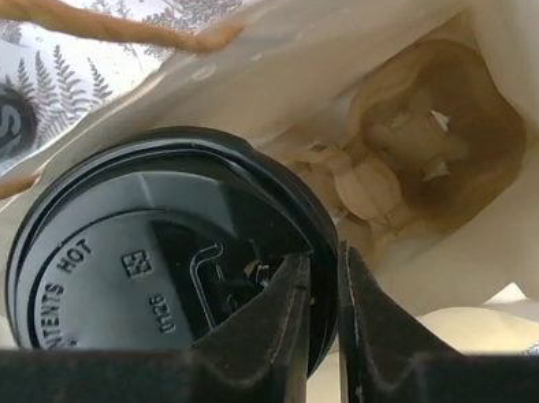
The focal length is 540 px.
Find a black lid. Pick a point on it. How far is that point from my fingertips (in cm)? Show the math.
Where the fingertips would meet: pixel (325, 258), depth ~ 14.9 cm
Black lid: pixel (158, 237), depth ~ 13.3 cm
Forward = object depth - fingertip depth = 13.3 - 14.9 = -1.6 cm
Right of the fingertips ~ -4.1 cm
Down from the fingertips ~ -0.7 cm
Distance = sqrt(forward**2 + right**2 + down**2) = sqrt((-1.6)**2 + (-4.1)**2 + (-0.7)**2) = 4.5 cm
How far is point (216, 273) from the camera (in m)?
0.138
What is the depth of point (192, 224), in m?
0.133
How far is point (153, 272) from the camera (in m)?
0.135
